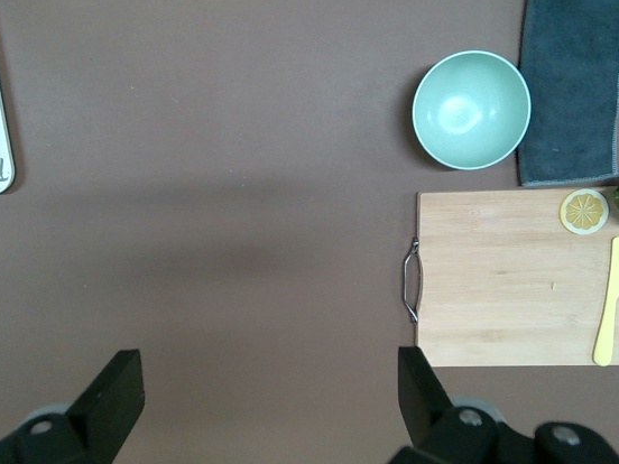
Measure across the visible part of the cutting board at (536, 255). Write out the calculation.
Physical size ≈ 23.6 cm
Endpoints: (536, 190), (537, 365)
Apparent size = √((537 − 536)² + (365 − 190)²) = 175 px
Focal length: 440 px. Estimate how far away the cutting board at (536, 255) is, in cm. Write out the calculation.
Distance = focal length × physical size / apparent size = 440 × 23.6 / 175 = 59.3 cm
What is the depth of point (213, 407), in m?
0.614
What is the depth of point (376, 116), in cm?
54.7
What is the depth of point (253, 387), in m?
0.607
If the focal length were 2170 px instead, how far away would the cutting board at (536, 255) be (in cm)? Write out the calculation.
Distance = focal length × physical size / apparent size = 2170 × 23.6 / 175 = 292.6 cm
